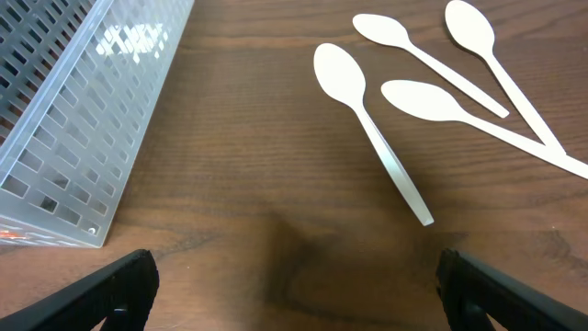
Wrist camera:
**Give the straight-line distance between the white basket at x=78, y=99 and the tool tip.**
The white basket at x=78, y=99 is 16.2 centimeters away.

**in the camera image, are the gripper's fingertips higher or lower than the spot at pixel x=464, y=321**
In the camera image, the gripper's fingertips appear higher than the spot at pixel x=464, y=321.

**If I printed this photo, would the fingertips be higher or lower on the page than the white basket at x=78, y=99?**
In the photo, the fingertips appear lower than the white basket at x=78, y=99.

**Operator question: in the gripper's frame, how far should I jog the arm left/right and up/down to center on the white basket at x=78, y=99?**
It's 12.4 centimeters to the left and 3.4 centimeters up in the gripper's frame.

